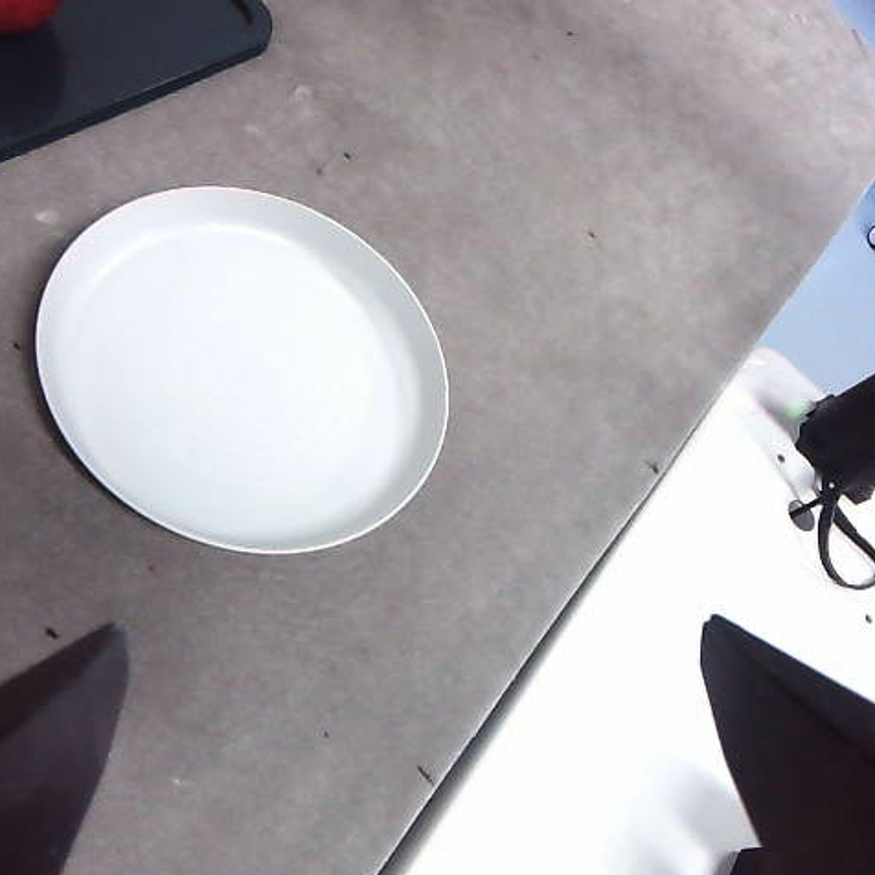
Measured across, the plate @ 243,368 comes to 18.8 centimeters.
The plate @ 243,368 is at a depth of 39.0 centimeters.
